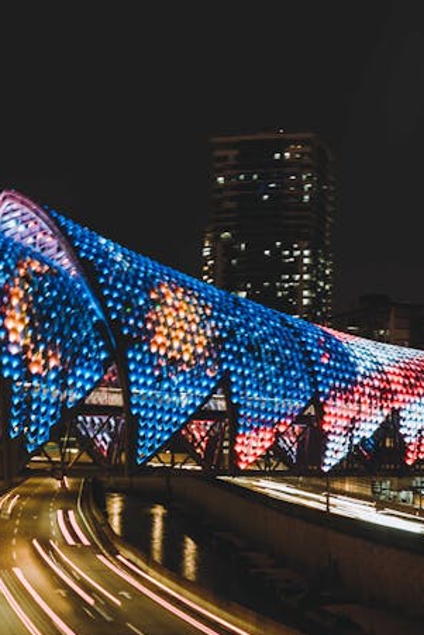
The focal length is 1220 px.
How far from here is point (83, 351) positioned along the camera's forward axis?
69.9m

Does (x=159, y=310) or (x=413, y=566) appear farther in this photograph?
(x=159, y=310)

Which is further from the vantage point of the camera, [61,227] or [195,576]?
[61,227]

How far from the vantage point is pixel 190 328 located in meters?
78.1

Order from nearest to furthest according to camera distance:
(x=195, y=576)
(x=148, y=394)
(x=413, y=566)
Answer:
1. (x=413, y=566)
2. (x=195, y=576)
3. (x=148, y=394)

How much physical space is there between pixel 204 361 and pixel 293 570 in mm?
17443

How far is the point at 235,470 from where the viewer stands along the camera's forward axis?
78755 mm

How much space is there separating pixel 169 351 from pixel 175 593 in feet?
81.7

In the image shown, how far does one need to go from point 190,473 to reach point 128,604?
23.1 m

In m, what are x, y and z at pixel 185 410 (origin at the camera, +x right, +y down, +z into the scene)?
(-1.62, 5.73, 75.04)

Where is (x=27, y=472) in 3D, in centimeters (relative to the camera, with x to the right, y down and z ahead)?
(-986, 834, 6609)

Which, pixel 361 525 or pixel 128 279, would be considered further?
pixel 128 279

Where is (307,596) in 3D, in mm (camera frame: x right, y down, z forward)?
(4271, 12488, 53996)

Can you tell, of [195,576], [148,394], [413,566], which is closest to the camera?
[413,566]

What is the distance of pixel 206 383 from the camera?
77.1 meters

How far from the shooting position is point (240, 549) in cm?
7286

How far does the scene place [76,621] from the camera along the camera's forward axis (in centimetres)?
4397

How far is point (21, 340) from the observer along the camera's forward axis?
6547cm

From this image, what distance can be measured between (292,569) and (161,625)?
23.1m

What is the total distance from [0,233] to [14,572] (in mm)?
23662

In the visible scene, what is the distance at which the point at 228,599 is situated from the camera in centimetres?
5045

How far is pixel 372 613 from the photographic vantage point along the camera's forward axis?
163 ft

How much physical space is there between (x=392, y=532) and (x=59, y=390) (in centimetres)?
2290
